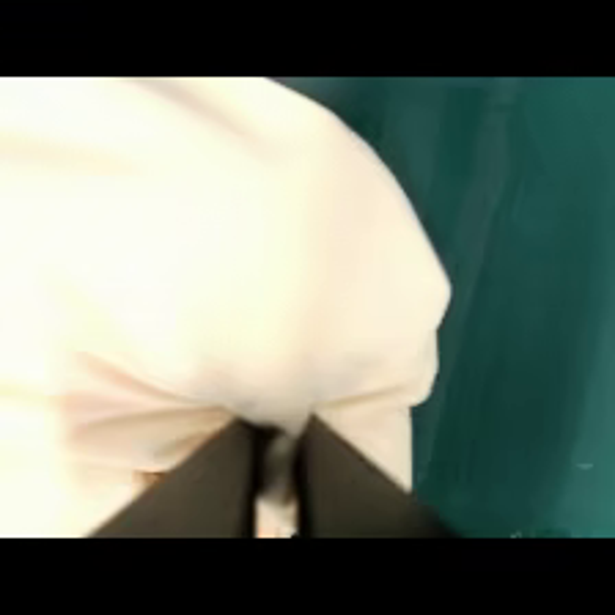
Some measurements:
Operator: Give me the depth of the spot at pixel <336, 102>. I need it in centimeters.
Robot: 21.1 centimeters.
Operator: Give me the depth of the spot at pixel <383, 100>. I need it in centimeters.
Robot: 21.0 centimeters.
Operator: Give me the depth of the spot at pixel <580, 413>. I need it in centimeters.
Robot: 22.9 centimeters.
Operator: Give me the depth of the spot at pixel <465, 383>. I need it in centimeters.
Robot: 22.9 centimeters.
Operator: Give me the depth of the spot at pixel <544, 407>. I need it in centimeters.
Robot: 22.9 centimeters.
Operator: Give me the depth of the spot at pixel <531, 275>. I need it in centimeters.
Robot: 21.9 centimeters.
